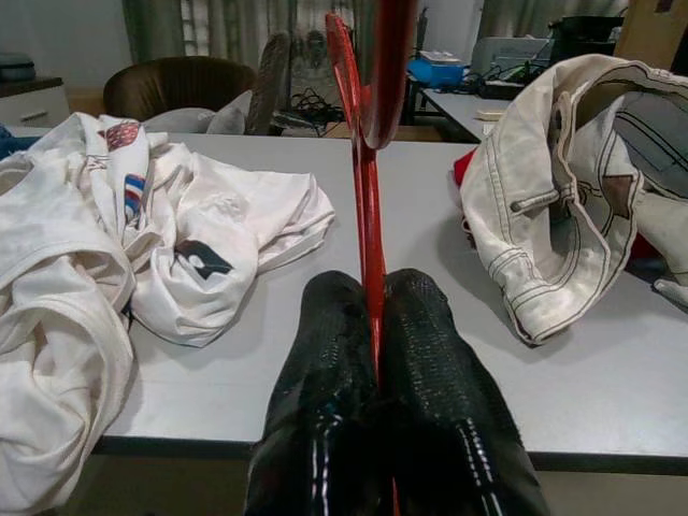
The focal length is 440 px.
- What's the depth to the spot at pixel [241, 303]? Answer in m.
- approx. 0.351 m
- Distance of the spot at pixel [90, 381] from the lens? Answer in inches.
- approx. 10.1 in
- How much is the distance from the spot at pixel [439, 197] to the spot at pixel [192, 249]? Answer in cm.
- approx. 34.8 cm
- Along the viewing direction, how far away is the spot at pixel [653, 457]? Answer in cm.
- approx. 24.3 cm
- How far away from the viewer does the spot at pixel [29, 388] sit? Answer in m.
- approx. 0.230 m
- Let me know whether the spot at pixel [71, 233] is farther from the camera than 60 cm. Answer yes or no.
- no
